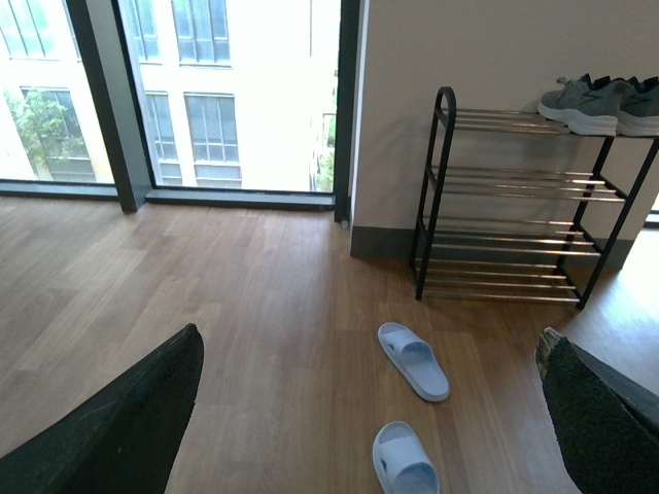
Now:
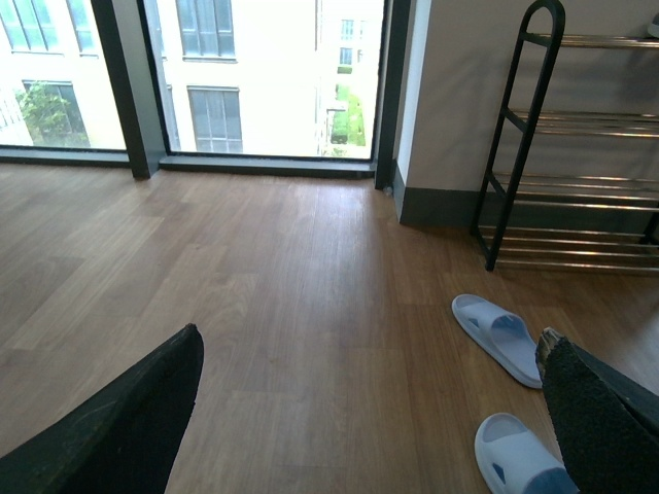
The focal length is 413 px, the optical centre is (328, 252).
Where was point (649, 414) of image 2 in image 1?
on the gripper
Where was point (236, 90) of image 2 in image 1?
[231, 96]
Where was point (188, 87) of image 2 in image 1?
[185, 94]
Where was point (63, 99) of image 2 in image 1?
[60, 105]
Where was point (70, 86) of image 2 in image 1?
[67, 92]
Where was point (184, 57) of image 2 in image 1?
[181, 63]
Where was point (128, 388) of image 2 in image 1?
on the gripper
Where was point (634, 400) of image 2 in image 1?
on the gripper
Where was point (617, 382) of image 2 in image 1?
on the gripper
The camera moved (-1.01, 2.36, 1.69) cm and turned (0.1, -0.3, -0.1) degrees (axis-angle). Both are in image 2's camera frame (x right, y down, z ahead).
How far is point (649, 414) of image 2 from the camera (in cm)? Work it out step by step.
Same point in image 1: it moves with the camera, so can't triangulate
Depth by eye ≈ 6.9 cm
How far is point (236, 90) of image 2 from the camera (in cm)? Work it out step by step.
Same point in image 1: (231, 96)
Lens distortion: small
Corrected for the turn = (231, 96) rotated by (-0.1, 0.3, 0.1) degrees = (234, 97)
Shift in y = 97 − 90 = 7 px, too small to triangulate
Depth by eye ≈ 165.0 cm
